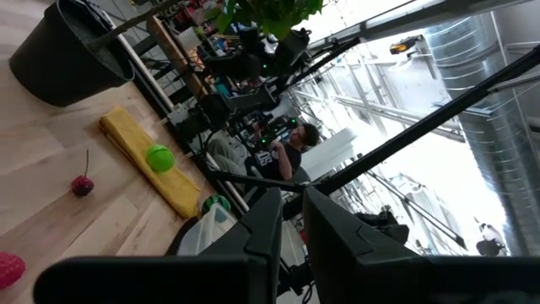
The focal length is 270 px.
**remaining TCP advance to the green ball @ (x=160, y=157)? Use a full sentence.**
To be level with the green ball @ (x=160, y=157), the gripper must still advance 0.369 m.

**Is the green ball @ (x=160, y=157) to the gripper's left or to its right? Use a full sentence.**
The side of the gripper that the green ball @ (x=160, y=157) is on is the left.

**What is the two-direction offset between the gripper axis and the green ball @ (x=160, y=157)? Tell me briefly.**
It's 0.214 m to the left and 0.119 m down.

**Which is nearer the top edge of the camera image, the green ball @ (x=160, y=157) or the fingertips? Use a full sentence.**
The green ball @ (x=160, y=157) is closer to the top edge than the fingertips.

